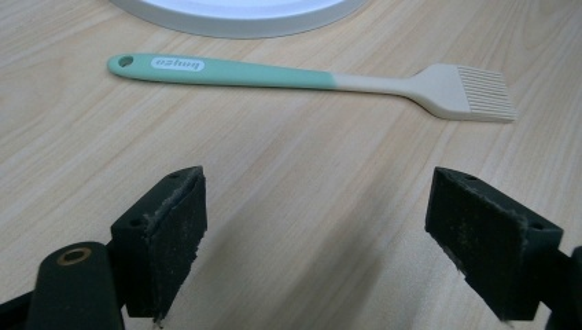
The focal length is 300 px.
Q: If you measured from the camera, how much farther would the spot at pixel <545, 139> be than the spot at pixel <393, 242>? Reply in plain English.
A: The spot at pixel <545, 139> is 30 millimetres farther back.
Q: If you measured from the camera, how much farther would the teal-handled pastry brush at <309, 79> be than the spot at pixel <96, 289>? Reply in plain English.
A: The teal-handled pastry brush at <309, 79> is 95 millimetres farther back.
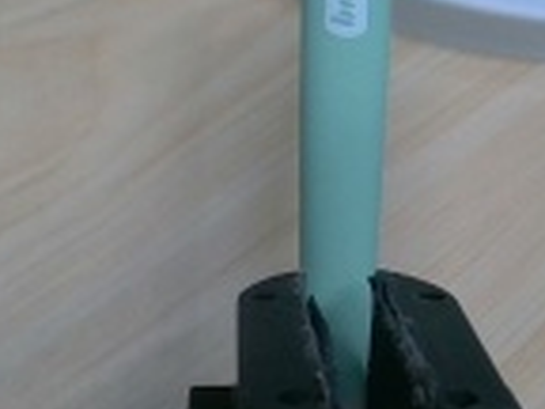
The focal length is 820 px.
Q: If you measured from the camera, how much farther would the spot at pixel <179, 73> be than the spot at pixel <365, 183>? Reply in plain English.
A: The spot at pixel <179, 73> is 79 millimetres farther back.
Q: If you measured from the camera, how much farther would the spot at pixel <66, 20> be than the spot at pixel <327, 289>? Reply in plain English.
A: The spot at pixel <66, 20> is 88 millimetres farther back.
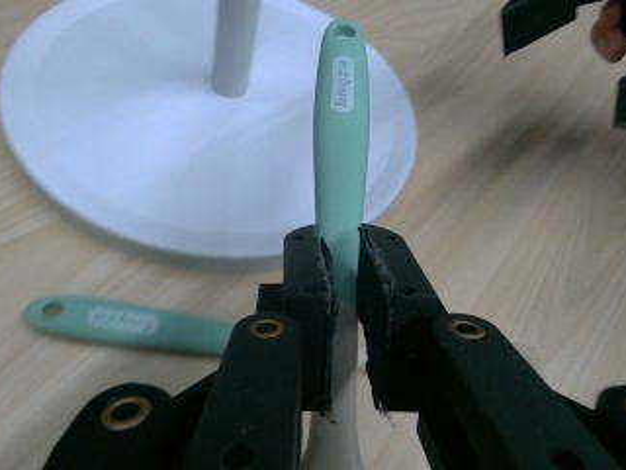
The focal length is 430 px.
Q: If you measured from the camera, how much farther would the spot at pixel <556, 167> be than the spatula at <339, 118>? Reply in plain English.
A: The spot at pixel <556, 167> is 160 millimetres farther back.
Q: If you measured from the camera, how much farther would the spot at pixel <474, 234> be than the brush handle at <124, 324>? Reply in plain English.
A: The spot at pixel <474, 234> is 74 millimetres farther back.
